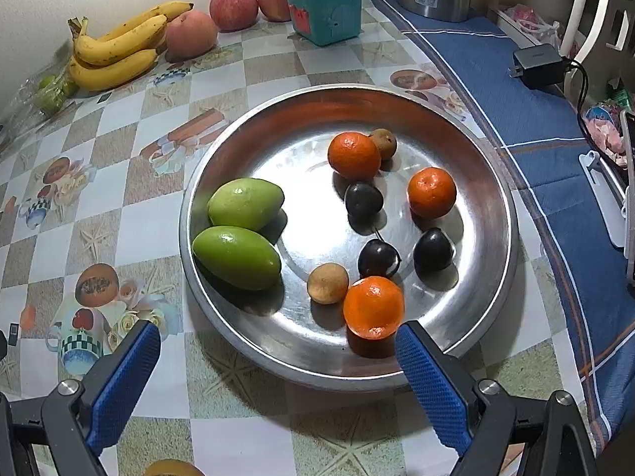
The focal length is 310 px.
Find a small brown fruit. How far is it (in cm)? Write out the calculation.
Location: (328, 282)
Endpoints: (307, 283), (348, 283)
Apparent span = 348 - 307 = 41 px
True span ≈ 2.5 cm
Distance from the camera = focal length * true span / apparent span = 310 * 2.5 / 41 = 18.9 cm
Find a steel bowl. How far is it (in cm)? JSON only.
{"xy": [300, 340], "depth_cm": 18.2}
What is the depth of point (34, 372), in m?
0.201
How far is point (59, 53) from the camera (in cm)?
40.0
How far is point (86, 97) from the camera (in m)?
0.385
